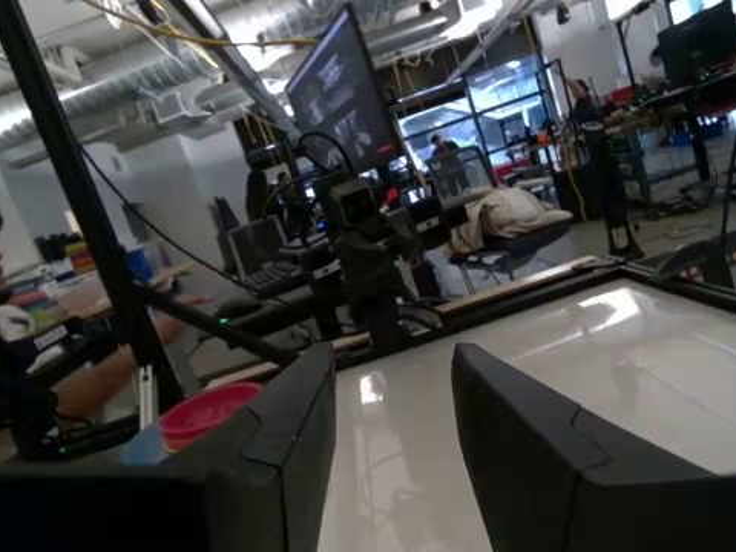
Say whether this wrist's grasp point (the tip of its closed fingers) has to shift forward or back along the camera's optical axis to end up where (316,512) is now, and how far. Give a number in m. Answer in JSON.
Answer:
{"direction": "back", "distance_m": 0.027}

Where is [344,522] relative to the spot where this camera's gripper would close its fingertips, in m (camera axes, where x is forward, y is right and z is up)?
(0.303, -0.025, -0.186)

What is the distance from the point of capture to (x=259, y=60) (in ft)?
12.43

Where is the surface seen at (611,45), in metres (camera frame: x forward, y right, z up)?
(4.521, 2.155, 2.052)

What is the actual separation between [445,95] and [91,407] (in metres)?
4.60

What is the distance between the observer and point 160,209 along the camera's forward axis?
412.9 centimetres

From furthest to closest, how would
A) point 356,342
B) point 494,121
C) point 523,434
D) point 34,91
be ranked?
point 494,121, point 356,342, point 34,91, point 523,434

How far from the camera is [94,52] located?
3516 mm

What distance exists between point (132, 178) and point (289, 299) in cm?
363.4

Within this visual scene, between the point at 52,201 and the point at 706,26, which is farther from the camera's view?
the point at 52,201

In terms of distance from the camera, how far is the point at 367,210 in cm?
62.1

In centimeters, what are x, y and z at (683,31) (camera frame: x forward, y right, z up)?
(348.2, 214.0, 166.5)

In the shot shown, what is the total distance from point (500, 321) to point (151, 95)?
4.01 meters

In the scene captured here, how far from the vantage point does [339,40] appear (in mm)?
1143

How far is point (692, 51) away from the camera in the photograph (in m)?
3.47

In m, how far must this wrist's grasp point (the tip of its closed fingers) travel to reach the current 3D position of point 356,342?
0.71

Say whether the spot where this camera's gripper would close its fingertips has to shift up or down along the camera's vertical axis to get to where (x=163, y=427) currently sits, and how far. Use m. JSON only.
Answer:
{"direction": "down", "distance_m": 0.139}

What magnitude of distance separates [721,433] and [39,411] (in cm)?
87.9

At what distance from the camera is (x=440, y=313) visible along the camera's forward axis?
79.9 cm

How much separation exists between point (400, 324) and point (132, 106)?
13.314 ft

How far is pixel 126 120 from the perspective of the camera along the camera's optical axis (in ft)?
13.10

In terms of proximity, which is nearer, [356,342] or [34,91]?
[34,91]

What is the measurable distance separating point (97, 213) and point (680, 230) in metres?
3.40

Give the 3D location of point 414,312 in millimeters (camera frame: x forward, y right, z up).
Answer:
(796, 73, -57)

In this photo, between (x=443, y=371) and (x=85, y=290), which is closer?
(x=443, y=371)

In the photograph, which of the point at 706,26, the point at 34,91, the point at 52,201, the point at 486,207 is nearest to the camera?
the point at 34,91

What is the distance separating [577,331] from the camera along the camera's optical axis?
0.63 meters
